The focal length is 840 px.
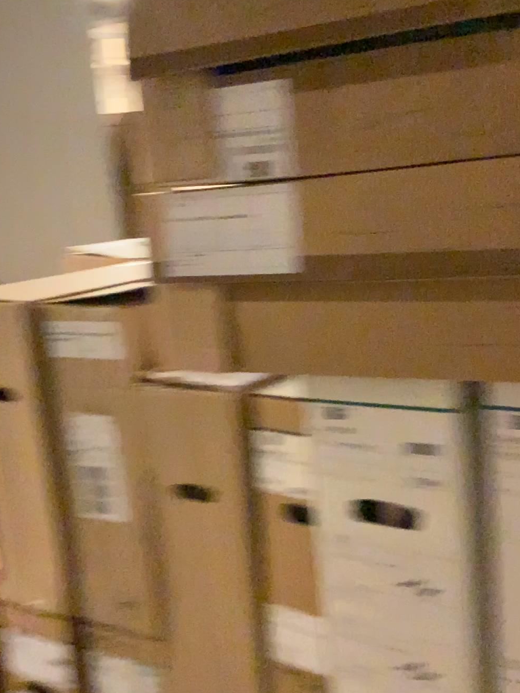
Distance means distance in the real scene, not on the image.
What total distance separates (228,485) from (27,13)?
2.88 m

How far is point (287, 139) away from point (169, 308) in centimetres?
45

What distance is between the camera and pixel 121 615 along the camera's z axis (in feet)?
5.37

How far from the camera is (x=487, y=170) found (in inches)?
30.9

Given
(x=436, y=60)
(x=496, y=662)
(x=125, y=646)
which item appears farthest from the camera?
(x=125, y=646)

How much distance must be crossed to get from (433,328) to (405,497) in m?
0.24

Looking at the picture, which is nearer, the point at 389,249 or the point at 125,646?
the point at 389,249

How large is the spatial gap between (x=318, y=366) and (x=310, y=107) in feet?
0.91

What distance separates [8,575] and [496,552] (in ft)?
4.37

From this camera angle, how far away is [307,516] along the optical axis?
1.28 metres

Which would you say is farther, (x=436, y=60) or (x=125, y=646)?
(x=125, y=646)

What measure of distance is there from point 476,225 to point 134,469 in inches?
36.2

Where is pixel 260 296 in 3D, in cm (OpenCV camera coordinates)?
(0, -6, 96)

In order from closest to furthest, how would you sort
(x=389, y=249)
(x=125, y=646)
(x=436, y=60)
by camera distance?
(x=436, y=60) < (x=389, y=249) < (x=125, y=646)

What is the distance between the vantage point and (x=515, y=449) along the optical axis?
2.91 feet

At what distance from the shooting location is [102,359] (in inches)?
58.8

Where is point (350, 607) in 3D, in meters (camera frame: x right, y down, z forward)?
(0.12, 0.33, 1.07)

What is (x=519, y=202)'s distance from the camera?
0.77 m

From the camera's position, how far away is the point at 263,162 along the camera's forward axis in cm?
91

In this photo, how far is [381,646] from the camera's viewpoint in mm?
1044

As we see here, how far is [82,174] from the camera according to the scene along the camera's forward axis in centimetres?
370

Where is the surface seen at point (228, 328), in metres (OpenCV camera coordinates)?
(-0.04, -0.02, 1.00)
